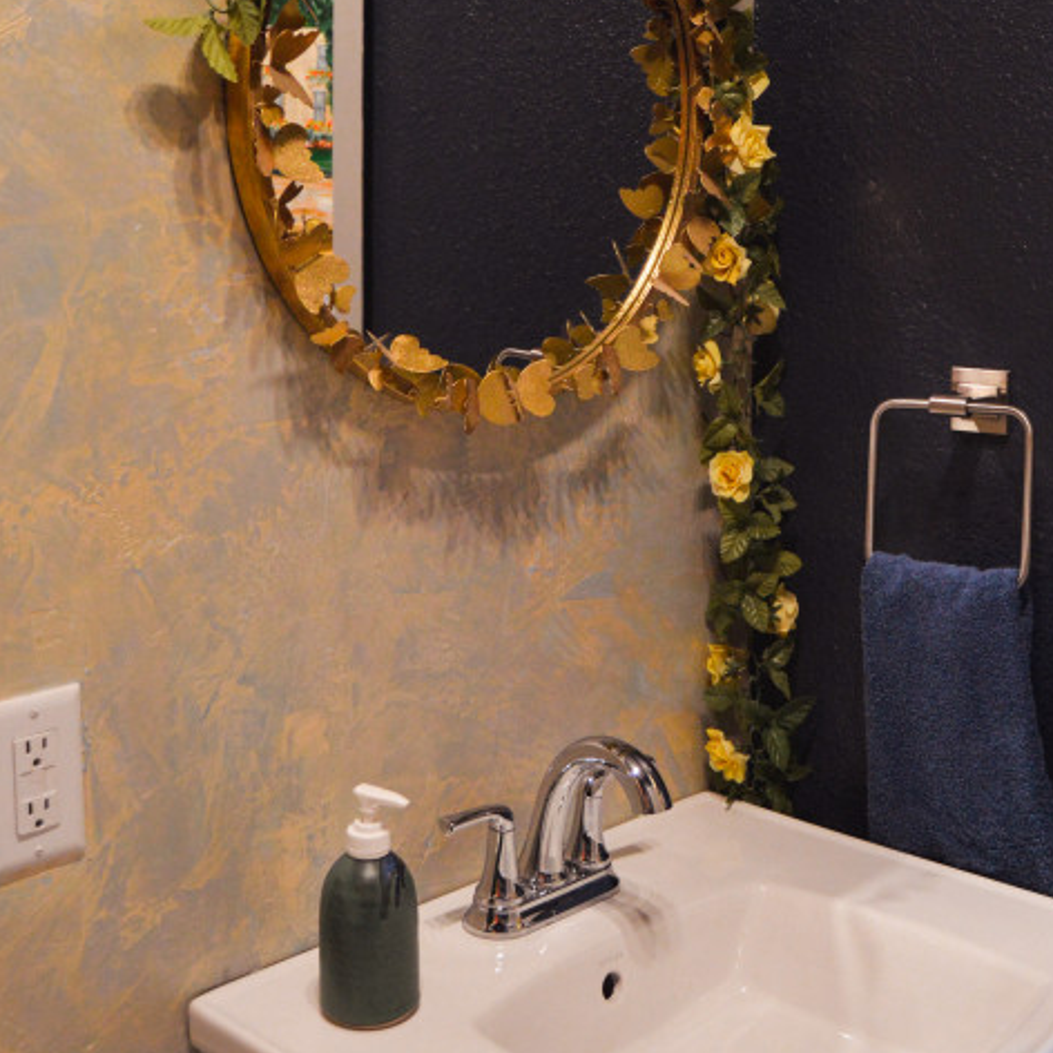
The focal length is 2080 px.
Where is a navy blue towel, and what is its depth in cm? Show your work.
Position in the image: (960, 723)
Opposite edges: (906, 554), (1005, 880)
Apparent size = sqrt((1005 - 906)^2 + (880 - 554)^2) = 341 px
True size: about 25.3 cm
Depth = focal length * true size / apparent size = 2080 * 25.3 / 341 = 154.3 cm
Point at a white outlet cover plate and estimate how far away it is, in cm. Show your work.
Position in the image: (18, 781)
Opposite edges: (25, 873), (36, 692)
Apparent size = sqrt((36 - 25)^2 + (873 - 692)^2) = 181 px
True size: about 10.8 cm
Depth = focal length * true size / apparent size = 2080 * 10.8 / 181 = 124.1 cm
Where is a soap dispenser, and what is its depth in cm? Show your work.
Position in the image: (369, 924)
Opposite edges: (366, 1027), (371, 784)
Apparent size = sqrt((371 - 366)^2 + (1027 - 784)^2) = 243 px
True size: about 15.3 cm
Depth = focal length * true size / apparent size = 2080 * 15.3 / 243 = 131.0 cm
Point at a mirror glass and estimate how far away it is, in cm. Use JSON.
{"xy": [491, 97], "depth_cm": 151.0}
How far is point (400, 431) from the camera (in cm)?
147.0
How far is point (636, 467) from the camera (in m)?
1.660
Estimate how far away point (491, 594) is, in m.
1.535
